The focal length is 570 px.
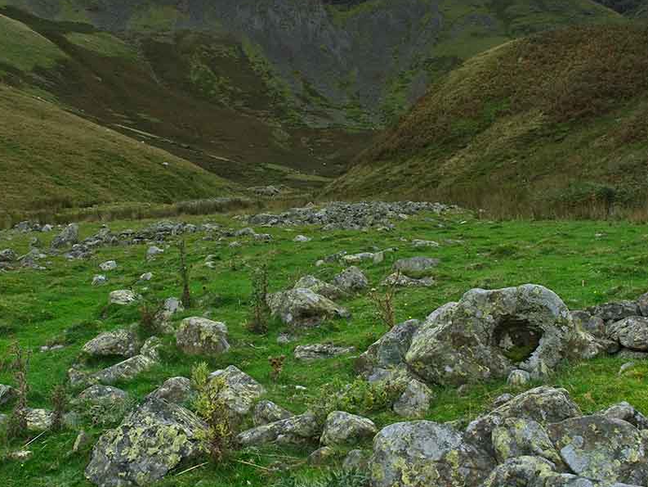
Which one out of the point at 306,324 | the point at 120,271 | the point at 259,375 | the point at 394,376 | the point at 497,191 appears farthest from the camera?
the point at 497,191

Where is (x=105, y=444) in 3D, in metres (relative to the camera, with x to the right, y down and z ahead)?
(-3.42, 3.13, 8.53)

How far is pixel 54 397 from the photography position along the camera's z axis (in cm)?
1010

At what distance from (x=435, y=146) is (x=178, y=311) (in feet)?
186

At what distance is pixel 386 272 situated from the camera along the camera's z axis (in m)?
21.5

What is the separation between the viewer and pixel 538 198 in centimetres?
4171

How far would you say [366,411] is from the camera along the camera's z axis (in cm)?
951

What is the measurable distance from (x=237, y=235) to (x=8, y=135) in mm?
55209

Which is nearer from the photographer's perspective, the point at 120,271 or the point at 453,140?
the point at 120,271

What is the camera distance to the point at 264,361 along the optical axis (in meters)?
13.1

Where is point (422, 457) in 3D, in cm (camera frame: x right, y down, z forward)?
(105, 232, 615)

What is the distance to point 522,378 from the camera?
9608 millimetres

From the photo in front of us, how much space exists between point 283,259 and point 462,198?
2942cm

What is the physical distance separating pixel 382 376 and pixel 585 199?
3256 cm

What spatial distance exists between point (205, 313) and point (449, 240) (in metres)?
15.3

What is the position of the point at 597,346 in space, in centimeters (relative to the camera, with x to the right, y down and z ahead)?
(513, 195, 1098)

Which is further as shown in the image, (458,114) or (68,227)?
(458,114)

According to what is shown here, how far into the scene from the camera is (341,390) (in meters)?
10.1

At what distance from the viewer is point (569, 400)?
7.57 metres

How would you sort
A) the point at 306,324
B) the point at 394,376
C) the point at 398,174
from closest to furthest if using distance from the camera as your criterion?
the point at 394,376, the point at 306,324, the point at 398,174

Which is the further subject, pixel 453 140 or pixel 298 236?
pixel 453 140

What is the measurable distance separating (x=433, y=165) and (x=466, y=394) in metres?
58.3

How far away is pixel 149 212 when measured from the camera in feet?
180
